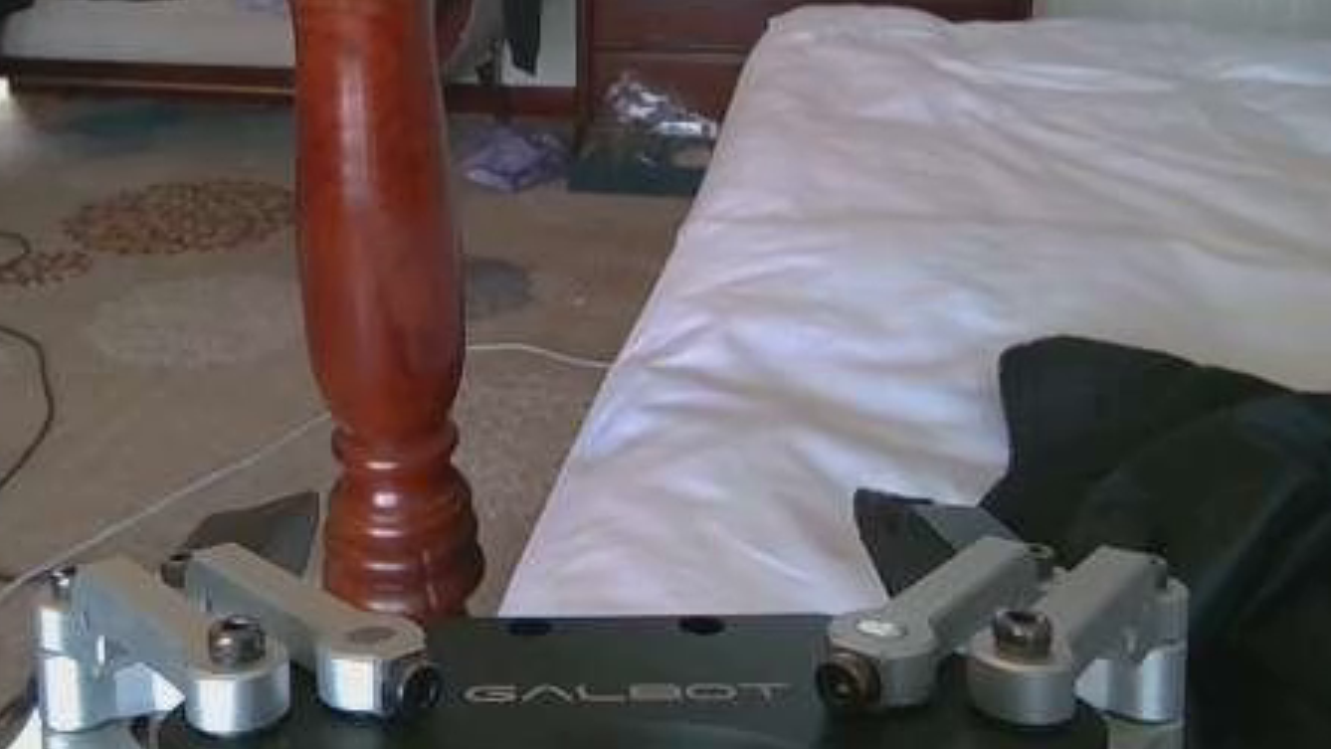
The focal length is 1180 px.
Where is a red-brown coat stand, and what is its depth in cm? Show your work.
Location: (371, 82)
Edge pixels: (299, 69), (433, 59)
Apparent size = sqrt((433 - 299)^2 + (69 - 59)^2) = 134 px
Actual size ≈ 7.3 cm
Distance = focal length * actual size / apparent size = 1180 * 7.3 / 134 = 64.3 cm
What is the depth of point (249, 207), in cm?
289.0
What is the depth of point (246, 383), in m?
1.996
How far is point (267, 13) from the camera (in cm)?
324.3
